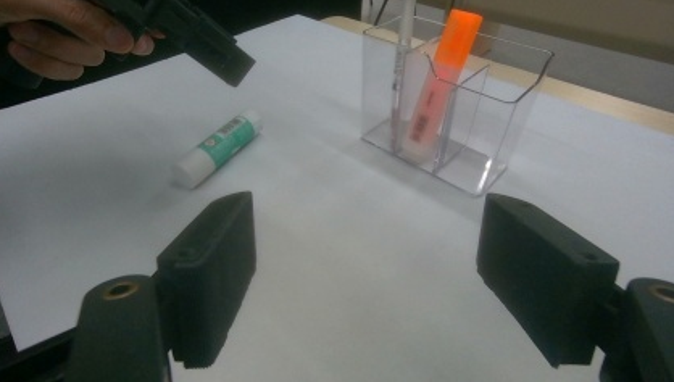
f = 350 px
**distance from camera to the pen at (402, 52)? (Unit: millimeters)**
I'd estimate 256 mm.

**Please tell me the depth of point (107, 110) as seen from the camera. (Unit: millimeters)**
Looks like 388 mm.

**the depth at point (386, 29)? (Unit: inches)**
Roughly 11.6 in.

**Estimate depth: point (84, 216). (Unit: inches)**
I'd say 10.7 in.

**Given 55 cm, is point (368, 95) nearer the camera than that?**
Yes.

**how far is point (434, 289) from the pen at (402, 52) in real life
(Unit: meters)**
Roughly 0.168 m in a straight line.

